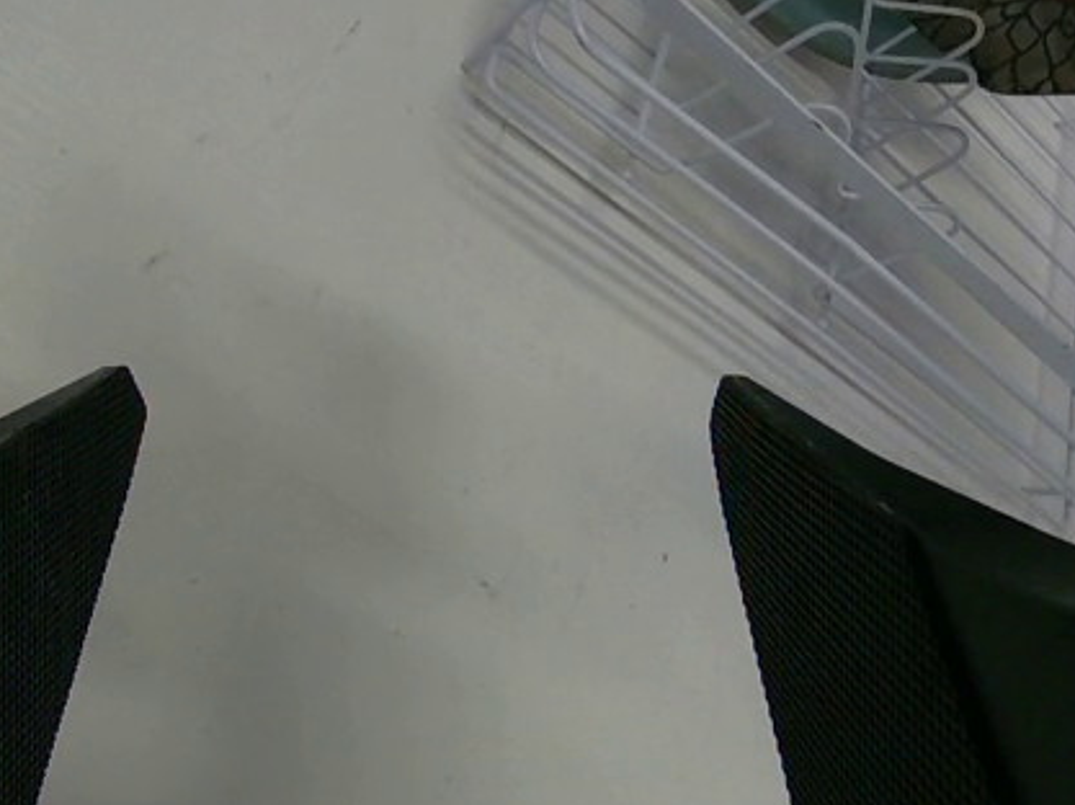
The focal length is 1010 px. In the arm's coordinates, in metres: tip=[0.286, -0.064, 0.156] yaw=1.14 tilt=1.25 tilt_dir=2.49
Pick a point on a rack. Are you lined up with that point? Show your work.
Rack: pixel (1011, 316)
Going straight down, the gripper lands at: (132, 471)
Gap right in the picture ≈ 0.234 m
Gap up in the picture ≈ 0.055 m
Picture right, in the arm's axes = (cos(yaw), sin(yaw)) = (cos(1.14), sin(1.14)) = (0.418, 0.909)
Picture up, in the arm's axes = (-sin(yaw), cos(yaw)) = (-0.909, 0.418)
Move = gap right × picture right + gap up × picture up = 0.234 × (0.418, 0.909) + 0.055 × (-0.909, 0.418) = (0.048, 0.236) m
Target = tip + move = (0.286, -0.064) + (0.048, 0.236) = (0.334, 0.172) m
Length of the move = √(0.048² + 0.236²) = 0.241 m
Lined up (within 0.02 m)? 0.241 ≥ 0.02, so no
